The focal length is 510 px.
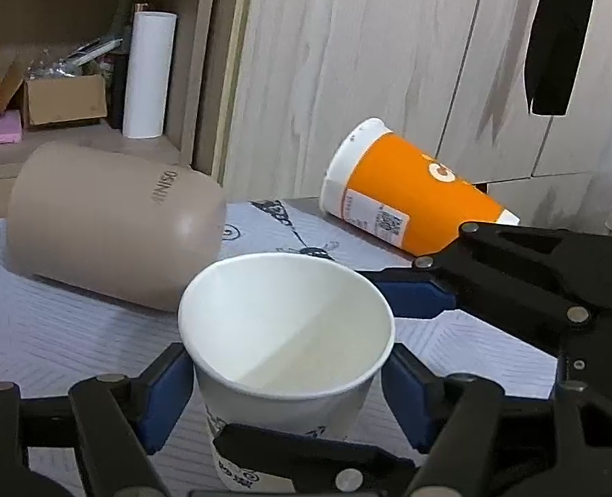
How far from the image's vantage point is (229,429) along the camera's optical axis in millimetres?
127

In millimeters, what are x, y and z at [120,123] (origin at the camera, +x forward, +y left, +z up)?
(679, 266, 180)

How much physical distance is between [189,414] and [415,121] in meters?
0.641

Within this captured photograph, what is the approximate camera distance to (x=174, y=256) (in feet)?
0.759

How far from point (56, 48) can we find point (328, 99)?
0.462 m

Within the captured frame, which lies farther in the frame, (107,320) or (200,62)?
(200,62)

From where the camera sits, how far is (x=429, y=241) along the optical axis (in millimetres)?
347

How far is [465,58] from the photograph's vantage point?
2.403ft

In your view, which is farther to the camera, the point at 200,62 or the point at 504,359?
the point at 200,62

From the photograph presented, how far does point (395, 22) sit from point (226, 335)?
0.600 meters

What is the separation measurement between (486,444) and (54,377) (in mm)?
198

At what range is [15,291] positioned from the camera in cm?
24.6

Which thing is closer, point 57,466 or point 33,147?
point 57,466

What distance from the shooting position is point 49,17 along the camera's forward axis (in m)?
0.681

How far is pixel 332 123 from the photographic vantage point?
0.675 meters

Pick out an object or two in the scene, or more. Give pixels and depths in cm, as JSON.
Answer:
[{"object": "counter", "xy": [20, 318], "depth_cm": 23.1}, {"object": "orange cup", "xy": [407, 195], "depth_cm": 34.5}, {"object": "bigger beige cup", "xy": [114, 229], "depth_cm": 22.4}, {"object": "white paper cup", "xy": [284, 339], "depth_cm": 16.3}]

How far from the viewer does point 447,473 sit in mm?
67

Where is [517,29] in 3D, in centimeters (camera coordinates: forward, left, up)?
(75.7, -36.7, 37.1)
